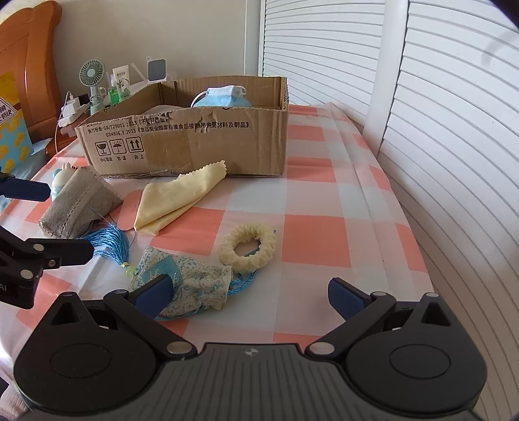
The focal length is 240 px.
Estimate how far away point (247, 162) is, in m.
0.24
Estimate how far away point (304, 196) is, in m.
0.24
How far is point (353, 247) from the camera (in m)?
0.19
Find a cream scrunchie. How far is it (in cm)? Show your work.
Location: (244, 233)
Edge pixels: (219, 248), (275, 248)
Size in pixels = 275 − 219 = 56 px
Real size ≈ 4.2 cm
Distance from the camera = focal length × real size / size in pixels = 240 × 4.2 / 56 = 18.0 cm
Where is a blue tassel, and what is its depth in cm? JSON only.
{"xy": [109, 242], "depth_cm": 18.8}
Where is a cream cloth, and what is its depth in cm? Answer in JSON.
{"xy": [162, 200], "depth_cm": 21.8}
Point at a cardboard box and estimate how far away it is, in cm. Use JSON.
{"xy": [123, 142], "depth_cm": 23.4}
